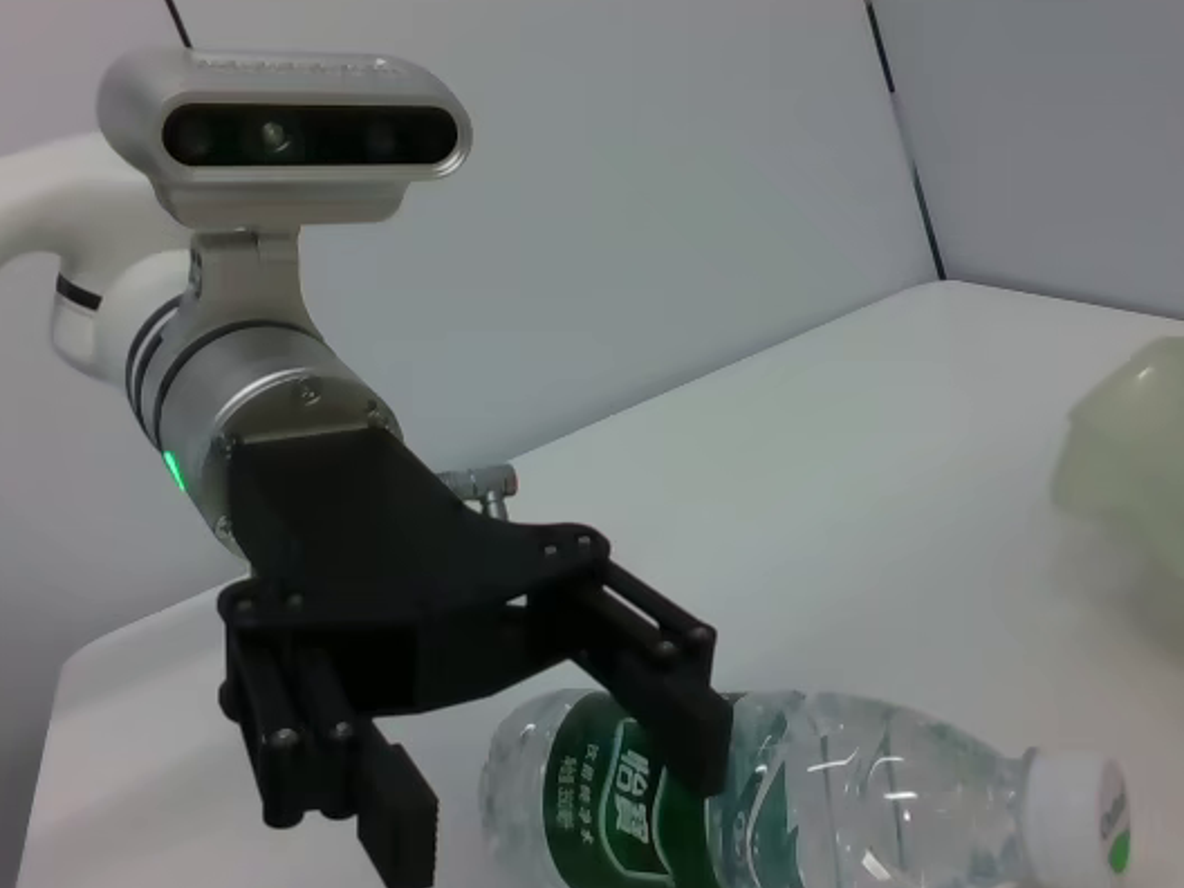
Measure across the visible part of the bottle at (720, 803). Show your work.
True span ≈ 17.8 cm
Endpoints: (483, 784), (1129, 836)
Apparent span = √((1129 - 483)² + (836 - 784)²) = 648 px
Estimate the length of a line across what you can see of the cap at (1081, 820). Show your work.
True span ≈ 2.5 cm
Endpoints: (1021, 820), (1129, 820)
Apparent span = 1129 - 1021 = 108 px
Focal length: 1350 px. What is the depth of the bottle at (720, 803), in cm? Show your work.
Distance = focal length · true span / apparent span = 1350 · 17.8 / 648 = 37.1 cm
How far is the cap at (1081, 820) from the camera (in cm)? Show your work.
Distance = focal length · true span / apparent span = 1350 · 2.5 / 108 = 31.2 cm
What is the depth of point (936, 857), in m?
0.339
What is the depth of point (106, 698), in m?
0.699
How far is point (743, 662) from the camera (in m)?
0.519
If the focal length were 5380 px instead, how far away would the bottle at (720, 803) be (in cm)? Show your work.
Distance = focal length · true span / apparent span = 5380 · 17.8 / 648 = 147.8 cm
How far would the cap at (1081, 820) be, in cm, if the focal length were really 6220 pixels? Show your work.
Distance = focal length · true span / apparent span = 6220 · 2.5 / 108 = 144.0 cm
